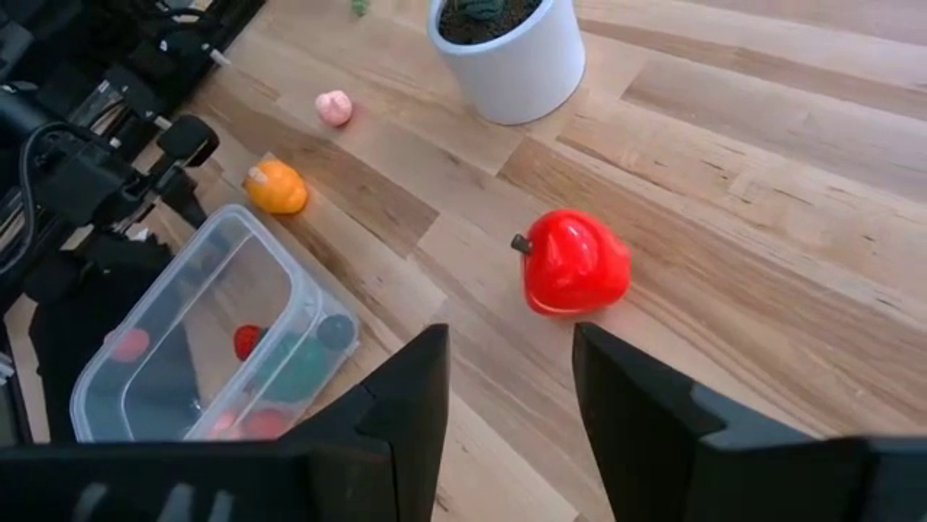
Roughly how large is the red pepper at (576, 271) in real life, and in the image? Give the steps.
Physical size ≈ 5.6 cm
Edges: (560, 209), (587, 312)
Apparent size = √((587 − 560)² + (312 − 209)²) = 106 px
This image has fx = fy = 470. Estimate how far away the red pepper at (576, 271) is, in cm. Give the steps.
Depth = focal length × physical size ÷ apparent size = 470 × 5.6 ÷ 106 = 24.8 cm
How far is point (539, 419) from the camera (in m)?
0.265
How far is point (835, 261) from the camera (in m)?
0.234
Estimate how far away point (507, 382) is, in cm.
28.0
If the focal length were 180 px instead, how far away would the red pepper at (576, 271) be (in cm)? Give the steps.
Depth = focal length × physical size ÷ apparent size = 180 × 5.6 ÷ 106 = 9.5 cm
